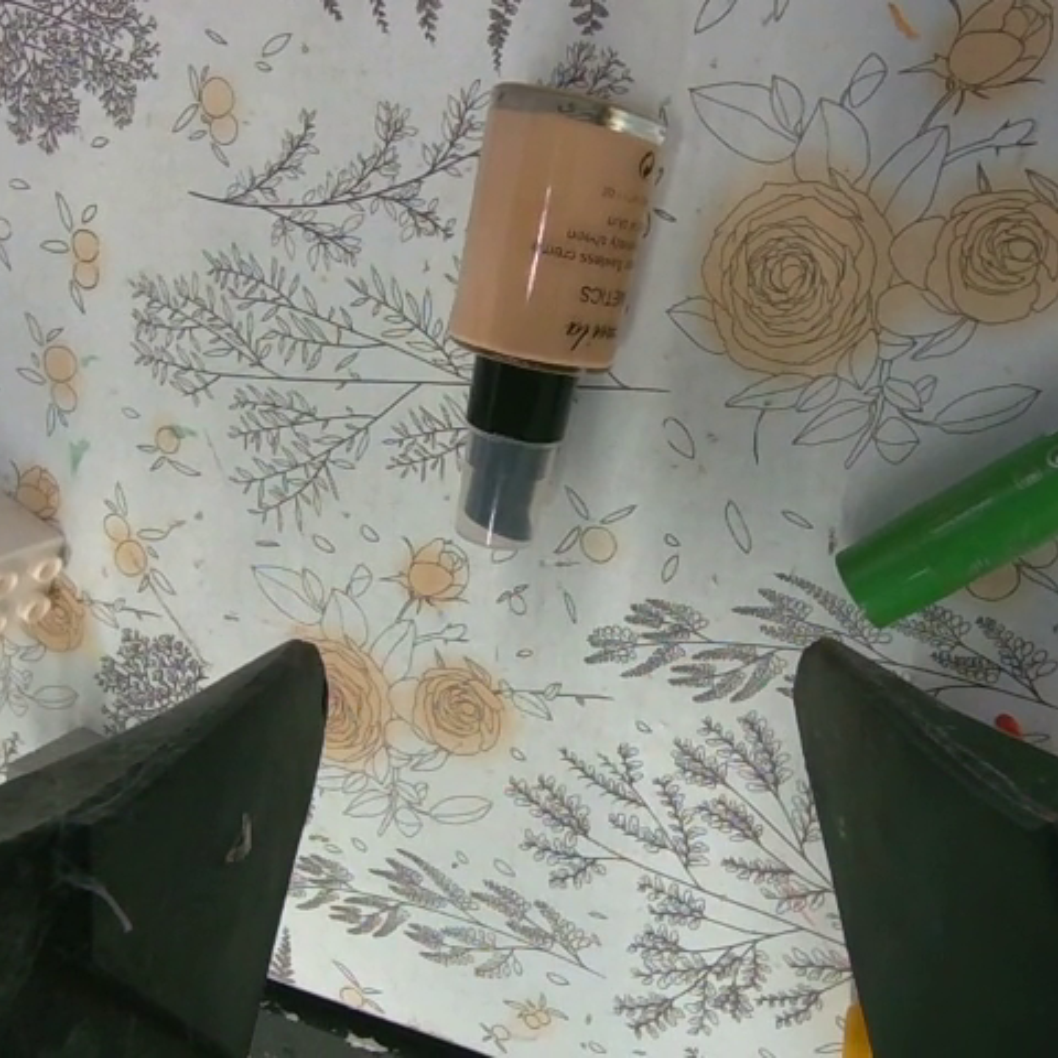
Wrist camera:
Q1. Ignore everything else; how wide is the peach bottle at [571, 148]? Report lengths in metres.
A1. 0.034

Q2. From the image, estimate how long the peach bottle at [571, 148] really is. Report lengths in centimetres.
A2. 9.6

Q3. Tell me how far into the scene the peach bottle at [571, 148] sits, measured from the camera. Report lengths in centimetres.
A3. 18.0

